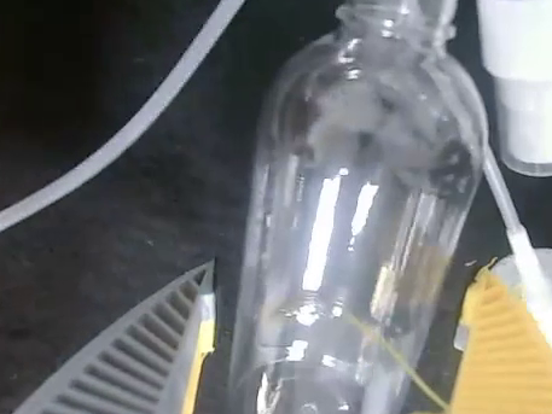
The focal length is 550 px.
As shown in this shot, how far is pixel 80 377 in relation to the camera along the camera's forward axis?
91 mm

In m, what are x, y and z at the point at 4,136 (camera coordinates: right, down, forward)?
(-0.067, -0.017, 0.135)

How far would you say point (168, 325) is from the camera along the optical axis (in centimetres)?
10.9

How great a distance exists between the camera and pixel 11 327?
6.45 inches

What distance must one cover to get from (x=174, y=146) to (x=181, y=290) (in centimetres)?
3.9

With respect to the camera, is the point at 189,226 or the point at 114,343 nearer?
the point at 114,343

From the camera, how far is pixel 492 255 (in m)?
0.155

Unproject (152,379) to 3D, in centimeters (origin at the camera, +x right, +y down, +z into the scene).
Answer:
(-2.1, 3.0, 9.6)

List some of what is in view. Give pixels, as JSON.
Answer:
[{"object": "uncapped clear bottle", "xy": [355, 232]}]

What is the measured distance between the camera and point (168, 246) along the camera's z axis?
15.0cm

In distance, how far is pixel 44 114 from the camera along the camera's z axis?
0.134 metres

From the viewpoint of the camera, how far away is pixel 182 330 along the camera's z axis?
0.108 meters

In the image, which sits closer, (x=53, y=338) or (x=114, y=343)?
(x=114, y=343)

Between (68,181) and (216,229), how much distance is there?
4.0 centimetres

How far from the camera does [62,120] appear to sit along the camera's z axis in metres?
0.134

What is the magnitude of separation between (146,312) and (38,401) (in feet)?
0.090

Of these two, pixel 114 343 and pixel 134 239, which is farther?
pixel 134 239

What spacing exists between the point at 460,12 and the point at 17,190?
117 mm
